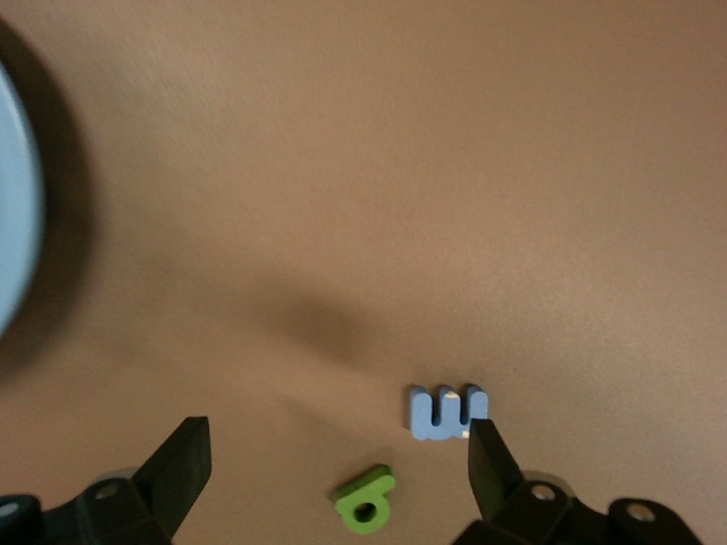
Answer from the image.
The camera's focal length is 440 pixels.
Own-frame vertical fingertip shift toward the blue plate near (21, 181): up
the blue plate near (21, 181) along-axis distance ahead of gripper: 1 cm
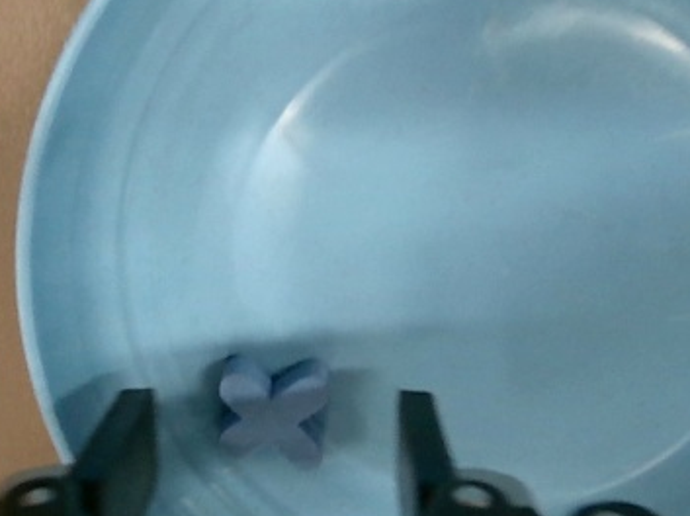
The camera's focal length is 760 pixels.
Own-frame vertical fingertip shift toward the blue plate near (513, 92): up
